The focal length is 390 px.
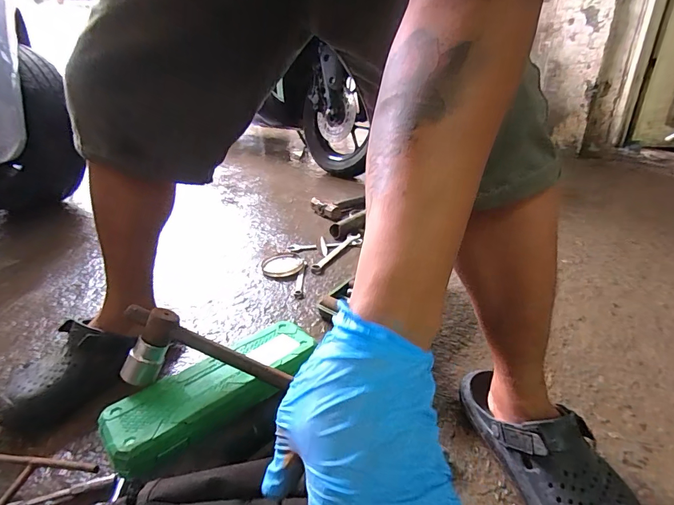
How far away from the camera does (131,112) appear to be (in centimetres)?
42.7

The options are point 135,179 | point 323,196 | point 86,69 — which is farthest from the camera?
point 323,196

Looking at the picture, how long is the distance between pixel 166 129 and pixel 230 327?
443 millimetres

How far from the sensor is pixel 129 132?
43.1 centimetres

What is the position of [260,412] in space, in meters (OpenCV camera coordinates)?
(-0.103, 0.214, 0.524)

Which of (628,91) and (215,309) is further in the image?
(628,91)

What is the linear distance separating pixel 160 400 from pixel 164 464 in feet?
0.245

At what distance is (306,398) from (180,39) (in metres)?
0.423

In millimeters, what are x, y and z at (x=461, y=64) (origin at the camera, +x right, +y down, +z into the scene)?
(70, -106, 222)

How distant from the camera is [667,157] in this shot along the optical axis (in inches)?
64.37

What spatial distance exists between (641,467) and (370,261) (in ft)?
1.797

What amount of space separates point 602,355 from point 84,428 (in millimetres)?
851

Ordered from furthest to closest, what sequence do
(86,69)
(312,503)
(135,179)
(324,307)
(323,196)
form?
(323,196) > (324,307) > (135,179) > (86,69) > (312,503)

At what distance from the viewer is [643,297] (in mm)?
880

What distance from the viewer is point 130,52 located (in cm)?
41.6

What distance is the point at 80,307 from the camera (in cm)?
85.6

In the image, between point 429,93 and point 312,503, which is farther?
point 429,93

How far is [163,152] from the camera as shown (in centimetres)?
46.1

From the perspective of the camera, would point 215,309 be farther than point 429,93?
Yes

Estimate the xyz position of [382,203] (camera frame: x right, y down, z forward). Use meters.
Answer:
(0.027, -0.029, 0.230)

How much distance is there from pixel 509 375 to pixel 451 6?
1.312ft

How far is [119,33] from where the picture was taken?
40.8cm

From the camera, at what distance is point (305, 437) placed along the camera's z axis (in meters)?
0.201
